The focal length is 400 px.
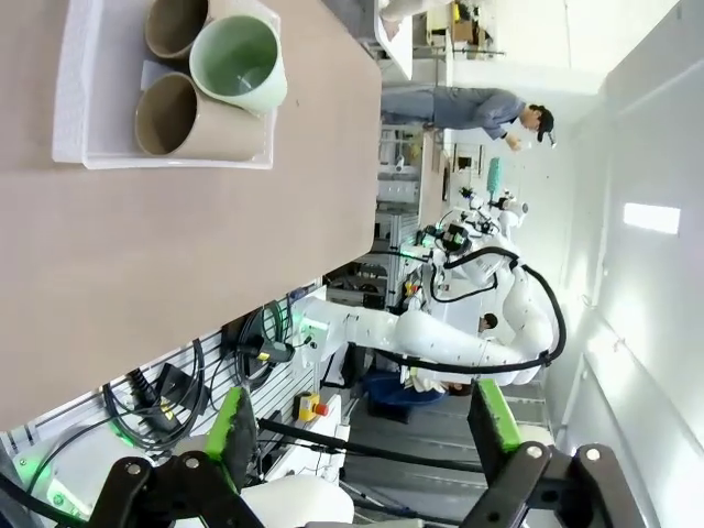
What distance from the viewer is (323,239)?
882mm

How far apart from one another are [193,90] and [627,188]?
3.83 meters

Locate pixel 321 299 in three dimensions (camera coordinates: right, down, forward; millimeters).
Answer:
(-89, 92, 1198)

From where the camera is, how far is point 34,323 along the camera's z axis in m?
0.27

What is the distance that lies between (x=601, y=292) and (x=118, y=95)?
163.66 inches

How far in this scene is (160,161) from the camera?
390 mm

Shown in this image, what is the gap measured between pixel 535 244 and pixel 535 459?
5.09m

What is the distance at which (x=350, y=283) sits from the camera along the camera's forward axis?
2.77 metres

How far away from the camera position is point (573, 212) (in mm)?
4366

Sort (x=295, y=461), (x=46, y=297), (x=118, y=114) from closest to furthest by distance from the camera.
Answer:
(x=46, y=297), (x=118, y=114), (x=295, y=461)

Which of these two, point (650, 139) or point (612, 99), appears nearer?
point (650, 139)

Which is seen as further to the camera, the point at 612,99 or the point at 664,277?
the point at 612,99

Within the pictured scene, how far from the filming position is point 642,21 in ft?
8.60

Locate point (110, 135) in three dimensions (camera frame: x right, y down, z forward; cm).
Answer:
(-23.7, -13.1, 32.8)

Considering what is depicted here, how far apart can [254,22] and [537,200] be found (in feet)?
16.10

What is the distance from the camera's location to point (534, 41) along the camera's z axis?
3.43m

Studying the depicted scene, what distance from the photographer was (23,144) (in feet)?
0.78
